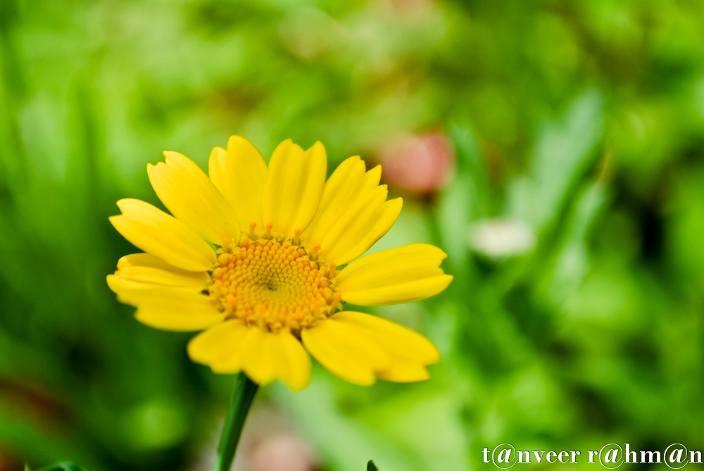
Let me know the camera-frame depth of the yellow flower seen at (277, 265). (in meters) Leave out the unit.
0.103

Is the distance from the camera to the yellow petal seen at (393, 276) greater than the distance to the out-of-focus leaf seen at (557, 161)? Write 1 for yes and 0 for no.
0

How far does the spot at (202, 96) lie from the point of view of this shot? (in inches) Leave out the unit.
8.2

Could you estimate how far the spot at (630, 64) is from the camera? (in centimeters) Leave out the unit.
20.8

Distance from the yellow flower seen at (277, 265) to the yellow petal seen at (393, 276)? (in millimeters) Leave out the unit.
17

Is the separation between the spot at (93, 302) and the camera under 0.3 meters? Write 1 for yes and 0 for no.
1

